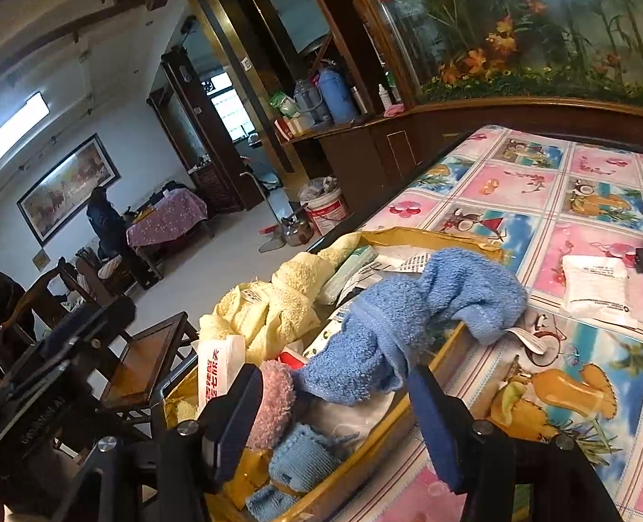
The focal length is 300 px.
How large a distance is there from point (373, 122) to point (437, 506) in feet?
5.107

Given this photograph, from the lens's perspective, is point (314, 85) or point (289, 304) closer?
point (289, 304)

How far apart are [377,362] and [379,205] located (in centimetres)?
33.2

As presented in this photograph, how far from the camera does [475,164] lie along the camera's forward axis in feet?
1.447

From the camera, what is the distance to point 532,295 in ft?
0.685

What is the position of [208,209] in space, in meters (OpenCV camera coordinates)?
(-1.639, -0.776, 4.067)

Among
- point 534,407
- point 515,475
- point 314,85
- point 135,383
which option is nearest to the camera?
point 515,475

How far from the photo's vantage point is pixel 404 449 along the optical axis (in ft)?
0.521

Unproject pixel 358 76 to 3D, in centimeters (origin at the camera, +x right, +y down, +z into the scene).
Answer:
(18.6, -100.8, 137.6)

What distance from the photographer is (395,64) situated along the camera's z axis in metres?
1.199

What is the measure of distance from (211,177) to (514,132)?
3.838 metres

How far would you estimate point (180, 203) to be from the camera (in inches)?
129.28

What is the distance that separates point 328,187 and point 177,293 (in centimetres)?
177.3

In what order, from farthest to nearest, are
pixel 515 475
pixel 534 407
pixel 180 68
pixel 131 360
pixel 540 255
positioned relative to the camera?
1. pixel 180 68
2. pixel 131 360
3. pixel 540 255
4. pixel 534 407
5. pixel 515 475

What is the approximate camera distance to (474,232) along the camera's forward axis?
31.3cm

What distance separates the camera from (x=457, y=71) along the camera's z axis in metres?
1.050

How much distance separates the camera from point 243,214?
12.003 feet

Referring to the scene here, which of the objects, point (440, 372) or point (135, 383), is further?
point (135, 383)

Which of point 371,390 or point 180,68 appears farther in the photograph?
point 180,68

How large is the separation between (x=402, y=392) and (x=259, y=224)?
302.8 centimetres

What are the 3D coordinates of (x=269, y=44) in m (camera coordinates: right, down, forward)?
(-0.402, -1.635, 1.763)

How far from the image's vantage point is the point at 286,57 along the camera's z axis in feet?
6.025

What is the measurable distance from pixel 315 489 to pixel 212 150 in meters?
3.806
